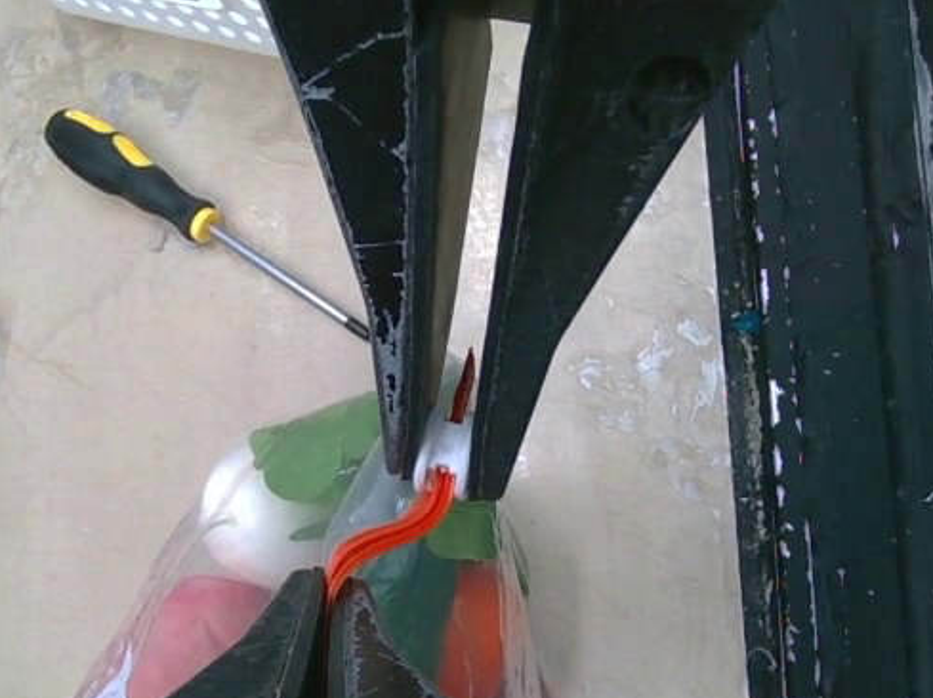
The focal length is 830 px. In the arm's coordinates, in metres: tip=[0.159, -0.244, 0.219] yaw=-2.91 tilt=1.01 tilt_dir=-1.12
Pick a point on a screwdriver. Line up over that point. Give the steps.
Screwdriver: at (102, 155)
Spot straight below the gripper: (409, 586)
Offset right in the picture ≈ -0.189 m
Offset up in the picture ≈ 0.200 m
Picture right, in the arm's axes = (cos(yaw), sin(yaw)) = (cos(-2.91), sin(-2.91)) = (-0.973, -0.230)
Picture up, in the arm's axes = (-sin(yaw), cos(yaw)) = (0.230, -0.973)
Move = offset right × picture right + offset up × picture up = -0.189 × (-0.973, -0.230) + 0.200 × (0.230, -0.973) = (0.230, -0.151) m
Goal = tip + move = (0.159, -0.244) + (0.230, -0.151) = (0.389, -0.395) m
Distance to move = √(0.230² + (-0.151)²) = 0.275 m
Lined up before the move (within 0.02 m)? 0.275 ≥ 0.02, so no
